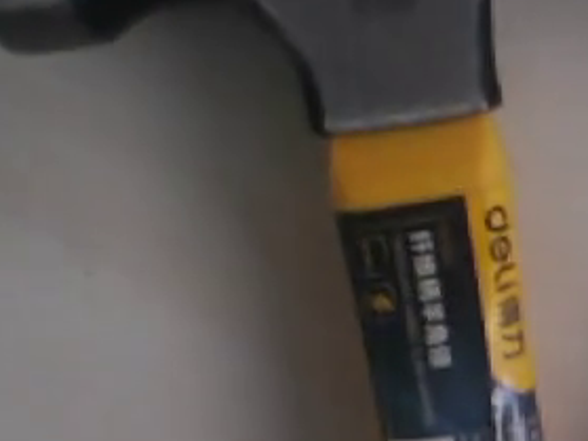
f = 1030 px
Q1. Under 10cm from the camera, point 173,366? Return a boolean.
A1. False

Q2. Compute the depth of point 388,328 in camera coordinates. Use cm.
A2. 13.9cm.

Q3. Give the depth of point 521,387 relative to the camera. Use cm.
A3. 14.1cm.

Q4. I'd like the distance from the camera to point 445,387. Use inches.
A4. 5.5in.

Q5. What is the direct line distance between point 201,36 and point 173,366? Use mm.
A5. 51mm.

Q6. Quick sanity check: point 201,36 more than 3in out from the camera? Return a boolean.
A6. True

